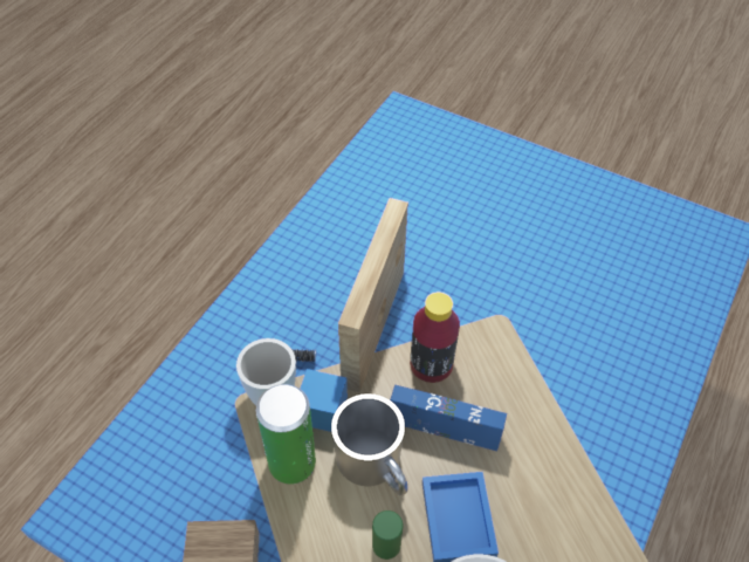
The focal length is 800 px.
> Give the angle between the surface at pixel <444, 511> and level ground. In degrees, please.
0 degrees.
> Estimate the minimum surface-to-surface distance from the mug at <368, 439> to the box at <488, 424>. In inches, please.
0.4 in.
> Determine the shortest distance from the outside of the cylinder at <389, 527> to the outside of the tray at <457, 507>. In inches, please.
1.2 in.
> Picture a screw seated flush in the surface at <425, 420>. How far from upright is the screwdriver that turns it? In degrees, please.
90 degrees.
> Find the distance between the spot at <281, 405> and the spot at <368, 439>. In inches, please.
6.3 in.
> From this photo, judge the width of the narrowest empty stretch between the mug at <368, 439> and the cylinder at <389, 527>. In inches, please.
1.1 in.
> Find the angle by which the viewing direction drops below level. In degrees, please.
53 degrees.
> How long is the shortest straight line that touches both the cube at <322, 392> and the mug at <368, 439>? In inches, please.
0.3 in.
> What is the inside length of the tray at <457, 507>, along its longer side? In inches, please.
3.0 in.
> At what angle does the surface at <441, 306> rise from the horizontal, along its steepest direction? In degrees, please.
1 degree.
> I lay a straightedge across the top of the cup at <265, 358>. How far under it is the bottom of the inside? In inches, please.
3.1 in.
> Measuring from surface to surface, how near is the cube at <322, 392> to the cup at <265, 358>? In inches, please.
0.3 in.
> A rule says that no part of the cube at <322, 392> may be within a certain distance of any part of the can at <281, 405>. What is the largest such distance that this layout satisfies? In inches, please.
0.8 in.
